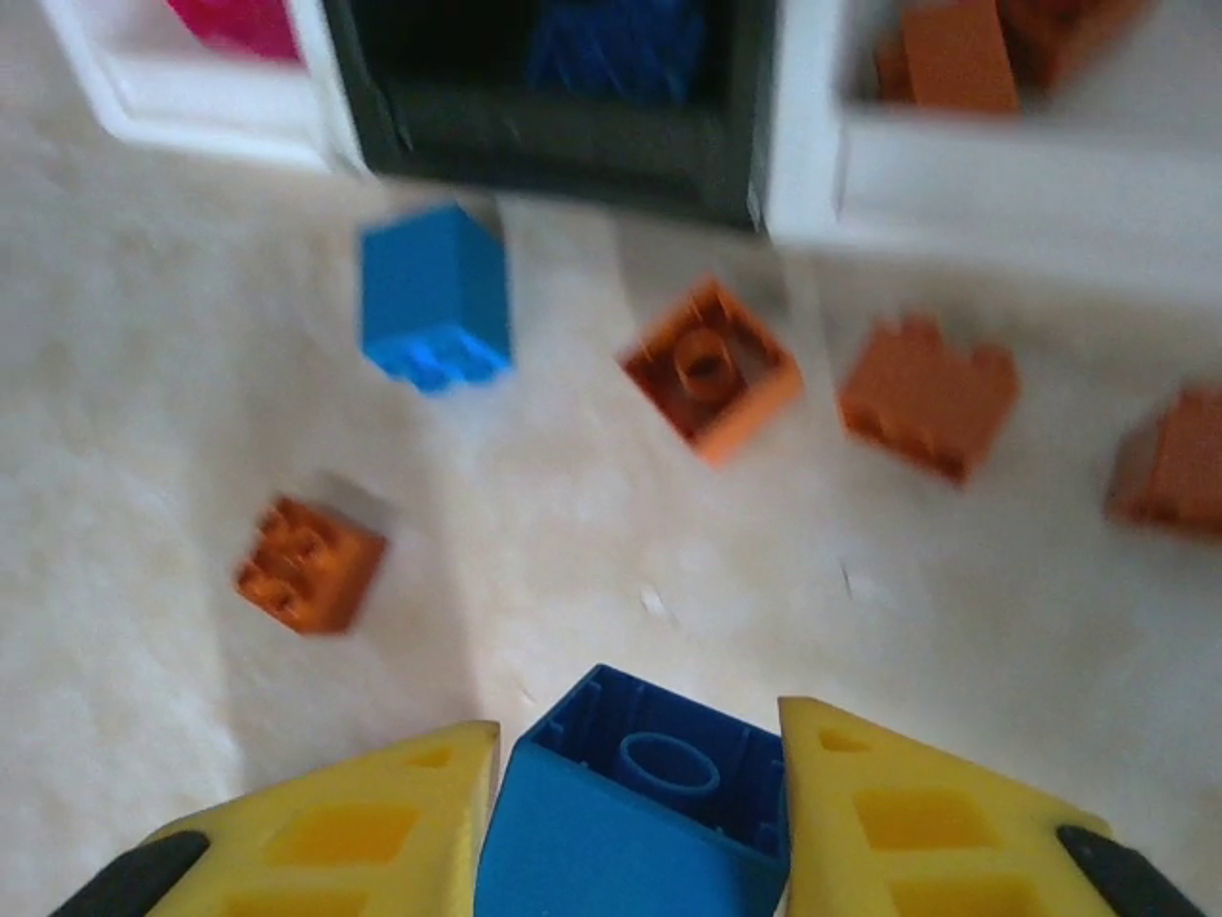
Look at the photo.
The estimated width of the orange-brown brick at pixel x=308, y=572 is 3.4 cm.
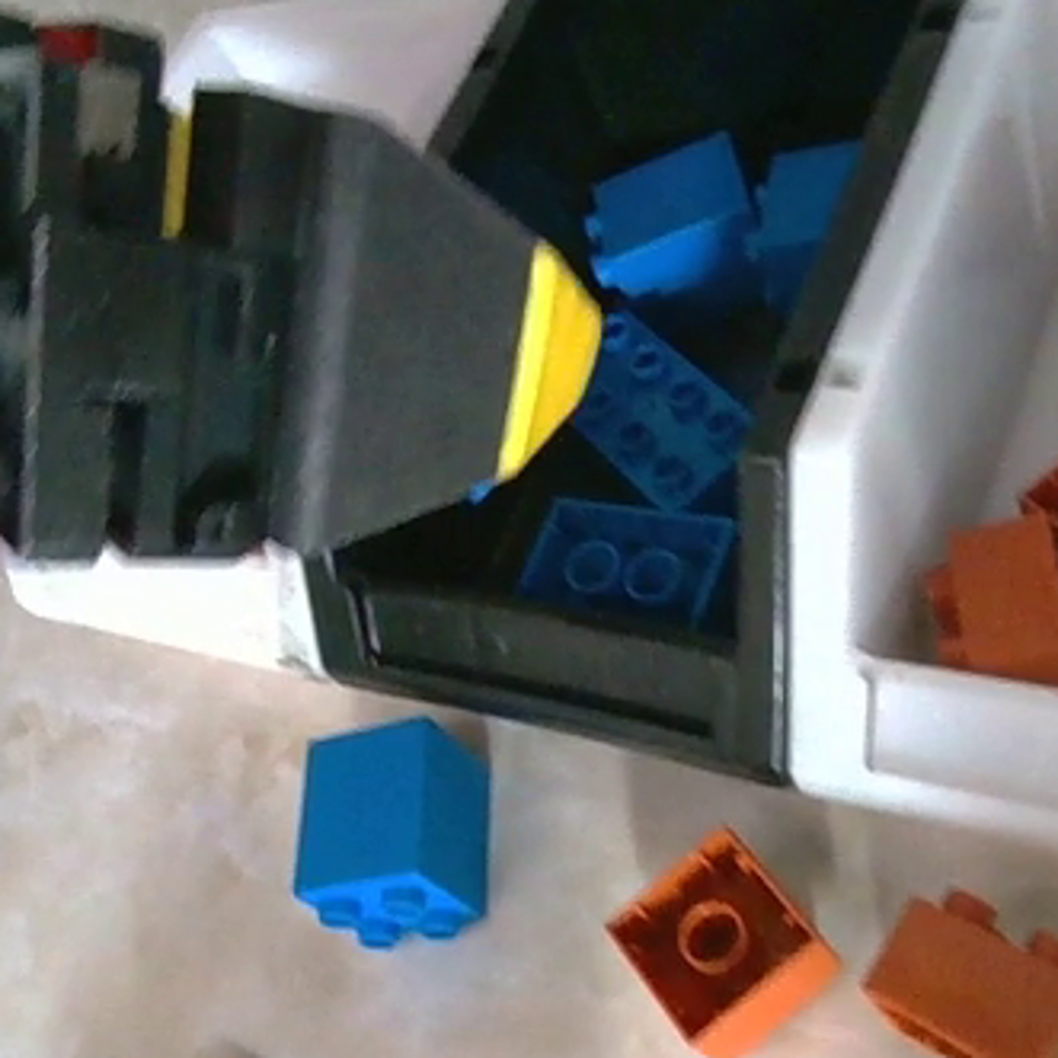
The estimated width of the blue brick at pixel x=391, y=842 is 4.2 cm.
